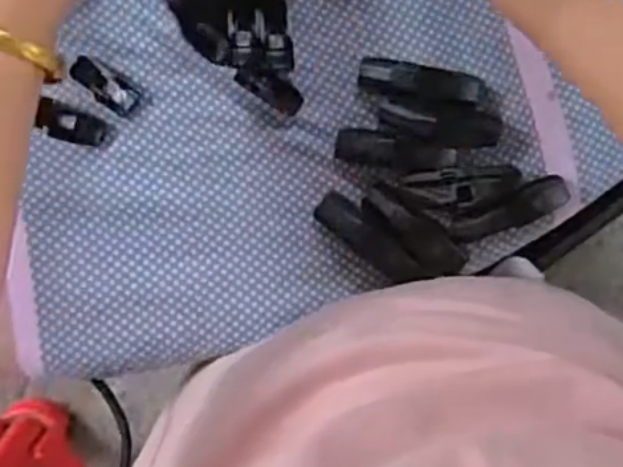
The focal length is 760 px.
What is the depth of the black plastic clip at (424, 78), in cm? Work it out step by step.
Opposite edges: (357, 75), (490, 88)
Real size ≈ 7.9 cm
Size in the image = √((490 − 357)² + (88 − 75)²) = 134 px
Depth = focal length × real size ÷ size in the image = 760 × 7.9 ÷ 134 = 44.8 cm
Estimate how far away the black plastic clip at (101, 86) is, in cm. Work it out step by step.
Opposite edges: (72, 63), (139, 107)
Real size ≈ 4.6 cm
Size in the image = √((139 − 72)² + (107 − 63)²) = 80 px
Depth = focal length × real size ÷ size in the image = 760 × 4.6 ÷ 80 = 43.7 cm
